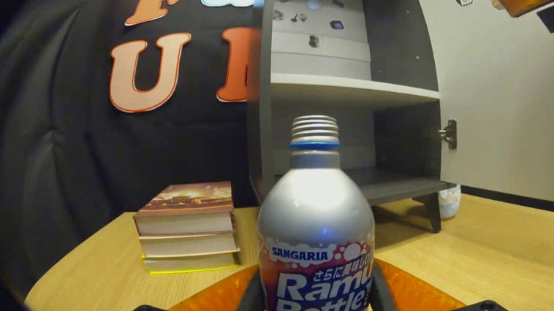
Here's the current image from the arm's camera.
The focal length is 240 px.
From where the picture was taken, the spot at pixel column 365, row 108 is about 55.6 cm away.
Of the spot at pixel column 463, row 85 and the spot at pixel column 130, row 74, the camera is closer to the spot at pixel column 463, row 85.
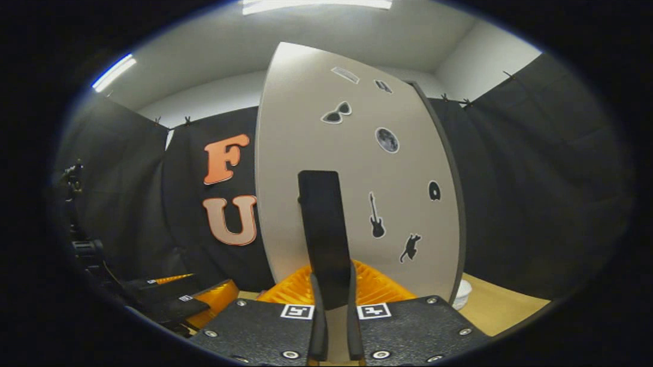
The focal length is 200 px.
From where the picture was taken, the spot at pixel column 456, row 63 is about 146.8 cm away.
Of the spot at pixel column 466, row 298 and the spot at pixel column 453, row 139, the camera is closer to the spot at pixel column 466, row 298.
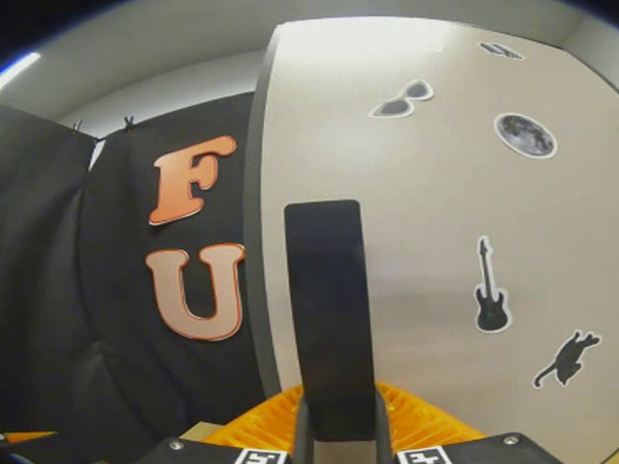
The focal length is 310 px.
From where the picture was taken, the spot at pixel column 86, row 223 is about 80.4 cm away.
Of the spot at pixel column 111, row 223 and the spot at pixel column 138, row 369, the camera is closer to the spot at pixel column 138, row 369.
